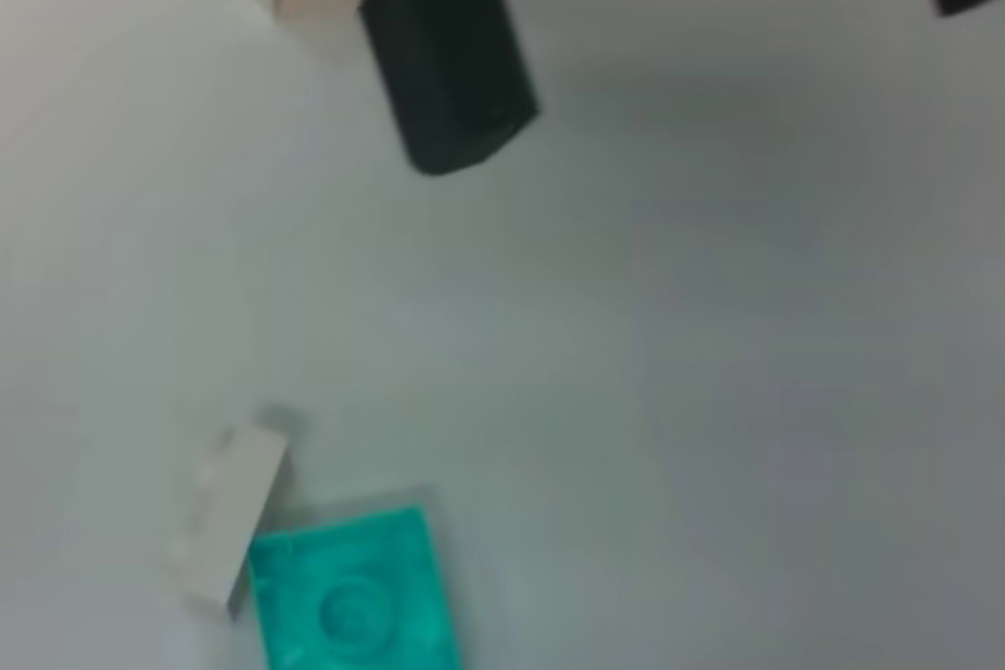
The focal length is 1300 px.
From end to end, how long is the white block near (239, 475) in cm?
3.3
